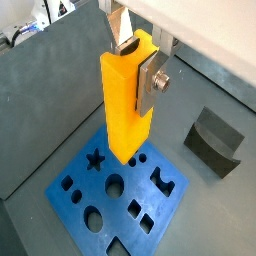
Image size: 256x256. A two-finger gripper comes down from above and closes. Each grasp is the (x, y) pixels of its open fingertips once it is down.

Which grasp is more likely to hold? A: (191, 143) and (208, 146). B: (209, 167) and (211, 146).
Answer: B

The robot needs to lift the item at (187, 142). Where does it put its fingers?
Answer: [[211, 170], [217, 148]]

